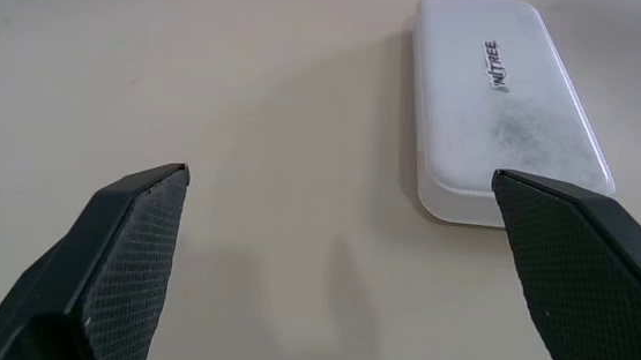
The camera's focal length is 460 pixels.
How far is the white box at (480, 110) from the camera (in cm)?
20.1
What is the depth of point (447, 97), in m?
0.204
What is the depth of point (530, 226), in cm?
8.7
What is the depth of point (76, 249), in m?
0.064
